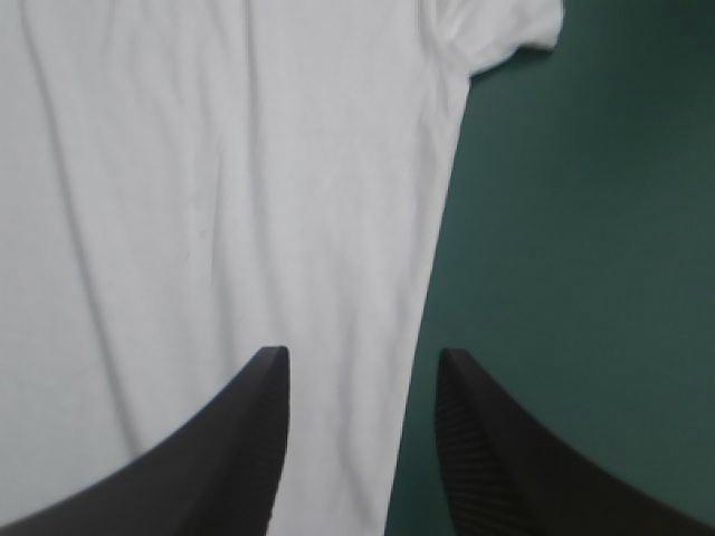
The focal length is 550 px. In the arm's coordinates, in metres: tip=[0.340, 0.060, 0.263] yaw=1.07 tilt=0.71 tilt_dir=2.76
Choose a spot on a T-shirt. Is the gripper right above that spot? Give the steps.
T-shirt: at (225, 170)
Going straight down, the gripper lands at: (391, 417)
Gap right in the image ≈ -0.106 m
Gap up in the image ≈ 0.150 m
Image right, in the arm's axes = (cos(yaw), sin(yaw)) = (cos(1.07), sin(1.07)) = (0.480, 0.877)
Image up, in the arm's axes = (-sin(yaw), cos(yaw)) = (-0.877, 0.480)
Move = gap right * image right + gap up * image up = -0.106 * (0.480, 0.877) + 0.150 * (-0.877, 0.480) = (-0.182, -0.021) m
New position = tip + move = (0.340, 0.060) + (-0.182, -0.021) = (0.158, 0.039) m
Distance to move = sqrt((-0.182)^2 + (-0.021)^2) = 0.183 m
Lined up (within 0.02 m)? 0.183 >= 0.02, so no
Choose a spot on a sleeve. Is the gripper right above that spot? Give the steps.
Sleeve: at (480, 32)
Going straight down, the gripper lands at: (391, 417)
Gap right in the image ≈ 0.061 m
Gap up in the image ≈ 0.245 m
Image right, in the arm's axes = (cos(yaw), sin(yaw)) = (cos(1.07), sin(1.07)) = (0.480, 0.877)
Image up, in the arm's axes = (-sin(yaw), cos(yaw)) = (-0.877, 0.480)
Move = gap right * image right + gap up * image up = 0.061 * (0.480, 0.877) + 0.245 * (-0.877, 0.480) = (-0.186, 0.171) m
New position = tip + move = (0.340, 0.060) + (-0.186, 0.171) = (0.154, 0.231) m
Distance to move = sqrt((-0.186)^2 + 0.171^2) = 0.253 m
Lined up (within 0.02 m)? 0.253 >= 0.02, so no
